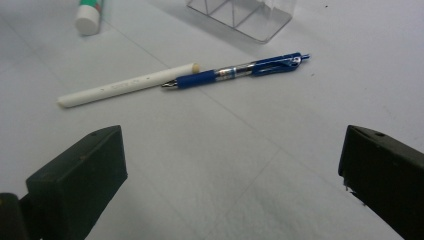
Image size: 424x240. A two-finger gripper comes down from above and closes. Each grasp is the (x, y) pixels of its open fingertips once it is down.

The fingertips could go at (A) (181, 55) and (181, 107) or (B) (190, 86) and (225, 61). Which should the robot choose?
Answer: A

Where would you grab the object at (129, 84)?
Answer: [[180, 63], [183, 97]]

